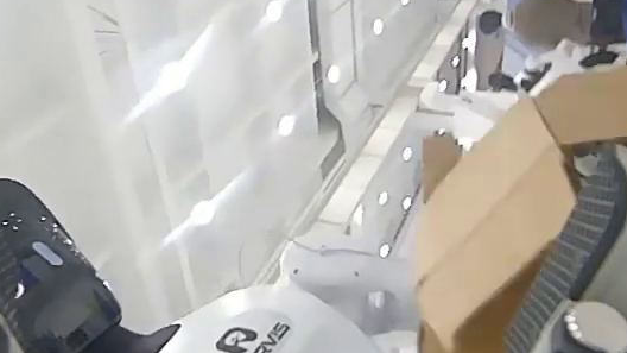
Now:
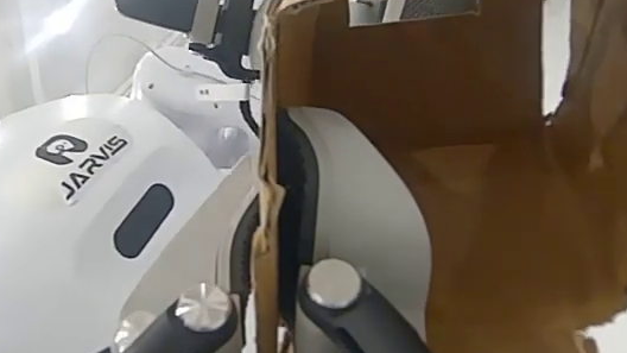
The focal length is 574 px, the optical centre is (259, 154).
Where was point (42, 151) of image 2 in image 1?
[221, 344]
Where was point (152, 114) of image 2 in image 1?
[305, 297]
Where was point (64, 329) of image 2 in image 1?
out of view
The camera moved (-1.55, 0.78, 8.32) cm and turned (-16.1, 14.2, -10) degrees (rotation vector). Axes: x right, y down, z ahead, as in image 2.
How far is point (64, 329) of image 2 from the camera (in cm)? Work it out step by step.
Same point in image 1: out of view, so can't triangulate
Estimated depth ≈ 34.4 cm
